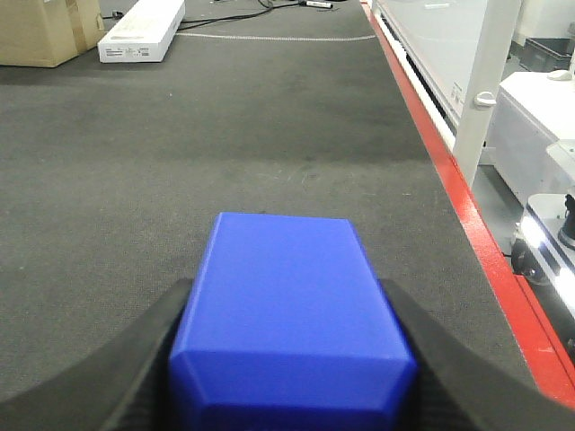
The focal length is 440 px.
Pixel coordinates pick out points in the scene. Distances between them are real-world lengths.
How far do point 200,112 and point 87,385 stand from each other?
756 mm

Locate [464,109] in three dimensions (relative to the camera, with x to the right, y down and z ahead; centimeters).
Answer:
(24.9, -12.8, 62.7)

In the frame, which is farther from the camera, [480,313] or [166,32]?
[166,32]

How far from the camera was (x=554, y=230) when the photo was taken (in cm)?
125.7

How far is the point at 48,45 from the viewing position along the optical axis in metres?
0.97

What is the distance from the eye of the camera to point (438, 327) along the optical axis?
10.3 cm

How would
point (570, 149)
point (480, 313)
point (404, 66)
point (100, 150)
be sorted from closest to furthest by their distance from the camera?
1. point (480, 313)
2. point (100, 150)
3. point (404, 66)
4. point (570, 149)

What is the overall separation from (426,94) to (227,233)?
848 mm

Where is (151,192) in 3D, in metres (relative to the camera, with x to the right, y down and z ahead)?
(-0.173, -0.011, 0.568)

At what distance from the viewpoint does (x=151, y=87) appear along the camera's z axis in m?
0.90

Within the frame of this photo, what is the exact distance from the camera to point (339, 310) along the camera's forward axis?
0.327 feet

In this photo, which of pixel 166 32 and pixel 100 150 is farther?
pixel 166 32

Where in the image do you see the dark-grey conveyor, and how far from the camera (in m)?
(224, 135), 0.718 m

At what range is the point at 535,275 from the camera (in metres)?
1.33

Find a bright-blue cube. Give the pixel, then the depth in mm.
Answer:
[287,306], 99 mm

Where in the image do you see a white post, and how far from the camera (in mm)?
(486, 90), 592 mm

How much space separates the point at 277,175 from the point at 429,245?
0.741 ft

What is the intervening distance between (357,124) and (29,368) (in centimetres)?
57.7

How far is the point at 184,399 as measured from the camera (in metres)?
0.09

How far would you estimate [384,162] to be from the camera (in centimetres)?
64.1
